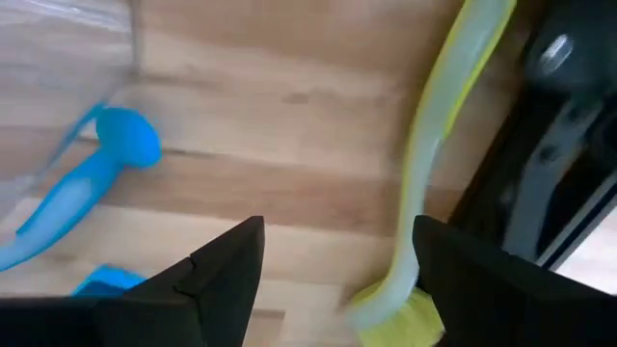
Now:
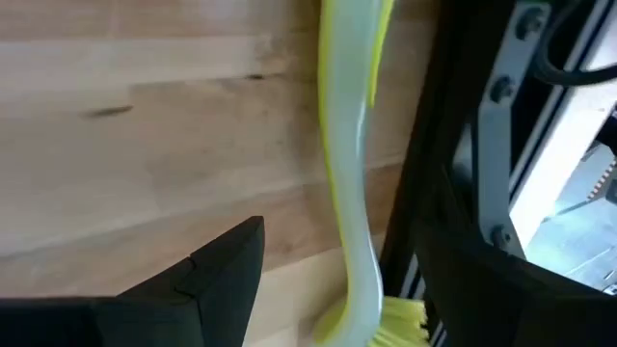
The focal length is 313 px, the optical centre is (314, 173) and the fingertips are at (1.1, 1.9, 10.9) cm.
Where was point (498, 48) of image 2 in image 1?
[549, 125]
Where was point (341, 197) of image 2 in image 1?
[409, 193]
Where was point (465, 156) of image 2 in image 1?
[506, 198]
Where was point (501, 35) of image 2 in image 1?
[554, 116]
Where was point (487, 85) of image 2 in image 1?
[535, 149]
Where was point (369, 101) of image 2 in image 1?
[446, 130]
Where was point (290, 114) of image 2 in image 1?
[393, 129]
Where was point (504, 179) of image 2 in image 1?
[535, 225]
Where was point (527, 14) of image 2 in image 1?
[578, 107]
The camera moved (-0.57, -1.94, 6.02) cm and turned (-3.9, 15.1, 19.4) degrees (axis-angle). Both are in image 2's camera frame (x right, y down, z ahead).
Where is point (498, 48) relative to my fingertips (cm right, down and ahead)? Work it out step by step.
In image 1: (549, 125)
Lens distortion: small
With the camera's turn undone = (549, 125) rotated by (3.9, -15.1, -19.4) degrees = (416, 57)
Parallax in x = 416 - 498 = -82 px
Pixels from centre = 416 - 314 = 102 px
Depth = (focal length × move right - pixels from centre × move ahead) / parallax = (313 × (-0.57) - 102 × 6.02) / (-82) = (-178.41 - 614.04) / (-82) = -792.45 / (-82) = 9.7 cm
Right of the camera = (x - centre x) × depth / focal length = (498 - 314) × 9.7 / 313 = 5.7 cm
Down from the camera = (y - centre y) × depth / focal length = (48 - 173) × 9.7 / 313 = -3.9 cm
From the fingertips = (right, down, depth) - fingertips = (5.7, -3.9, 9.7) - (1.1, 1.9, 10.9) = (4.6, -5.8, -1.2) cm
Would the fingertips close on that exact spot? no
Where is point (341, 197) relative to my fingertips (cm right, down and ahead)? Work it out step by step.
In image 1: (409, 193)
Lens distortion: small
With the camera's turn undone = (409, 193) rotated by (3.9, -15.1, -19.4) degrees = (323, 154)
Parallax in y = 154 - 197 = -43 px
Pixels from centre = 154 - 173 = -19 px
Depth = (focal length × move down - pixels from centre × move ahead) / parallax = (313 × (-1.94) - (-19) × 6.02) / (-43) = (-607.22 - (-114.38)) / (-43) = -492.84 / (-43) = 11.5 cm
Right of the camera = (x - centre x) × depth / focal length = (341 - 314) × 11.5 / 313 = 1.0 cm
Down from the camera = (y - centre y) × depth / focal length = (197 - 173) × 11.5 / 313 = 0.9 cm
From the fingertips = (right, down, depth) - fingertips = (1.0, 0.9, 11.5) - (1.1, 1.9, 10.9) = (-0.1, -1.0, 0.6) cm
Would the fingertips close on that exact spot? maybe
